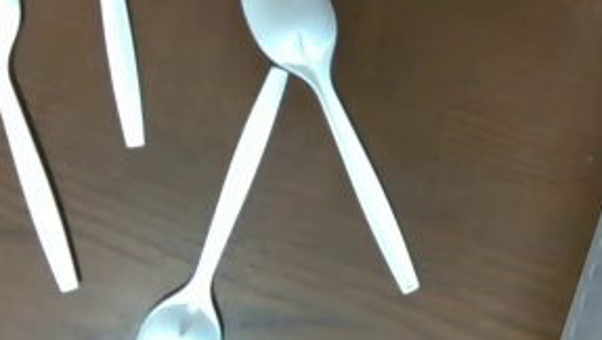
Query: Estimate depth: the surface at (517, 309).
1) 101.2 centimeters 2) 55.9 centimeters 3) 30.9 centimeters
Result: 3
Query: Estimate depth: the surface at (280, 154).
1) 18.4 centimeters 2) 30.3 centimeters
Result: 2
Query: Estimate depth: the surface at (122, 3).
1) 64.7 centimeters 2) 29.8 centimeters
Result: 2
